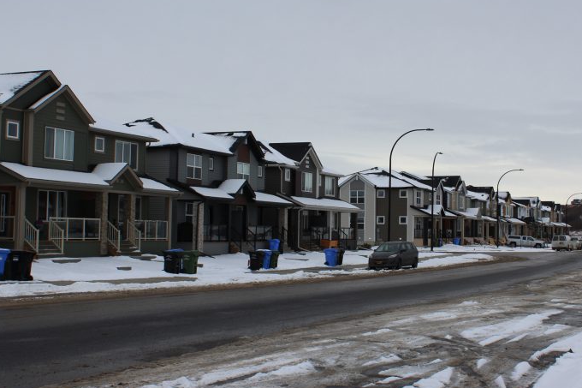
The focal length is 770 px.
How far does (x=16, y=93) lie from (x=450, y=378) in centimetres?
2717

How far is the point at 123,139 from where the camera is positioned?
40005mm

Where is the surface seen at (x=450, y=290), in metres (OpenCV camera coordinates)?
(5.08, 3.08, 24.30)

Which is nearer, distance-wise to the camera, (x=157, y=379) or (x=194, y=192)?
(x=157, y=379)

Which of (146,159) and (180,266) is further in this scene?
(146,159)

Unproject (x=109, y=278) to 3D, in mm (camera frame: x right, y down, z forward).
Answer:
(-6160, 2867, 26839)

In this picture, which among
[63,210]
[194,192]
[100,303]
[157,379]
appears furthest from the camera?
[194,192]

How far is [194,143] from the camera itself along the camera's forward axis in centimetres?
4464

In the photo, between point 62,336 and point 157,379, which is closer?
point 157,379

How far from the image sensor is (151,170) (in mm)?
43783

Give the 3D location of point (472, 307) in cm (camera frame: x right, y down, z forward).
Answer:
(443, 278, 1861)

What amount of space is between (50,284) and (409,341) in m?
13.7

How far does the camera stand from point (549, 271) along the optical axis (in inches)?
1464

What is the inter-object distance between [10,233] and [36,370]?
23.9 metres

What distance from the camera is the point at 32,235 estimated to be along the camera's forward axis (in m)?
32.3

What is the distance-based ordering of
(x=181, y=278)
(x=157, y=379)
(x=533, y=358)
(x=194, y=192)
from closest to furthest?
(x=157, y=379), (x=533, y=358), (x=181, y=278), (x=194, y=192)

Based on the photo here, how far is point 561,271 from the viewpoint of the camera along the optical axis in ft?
122

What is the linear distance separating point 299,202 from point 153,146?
1277 centimetres

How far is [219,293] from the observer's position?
901 inches

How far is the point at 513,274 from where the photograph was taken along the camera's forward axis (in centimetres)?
3492

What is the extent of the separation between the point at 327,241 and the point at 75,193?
79.2ft

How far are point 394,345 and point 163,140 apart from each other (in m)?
32.7

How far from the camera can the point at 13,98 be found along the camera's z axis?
32226 millimetres
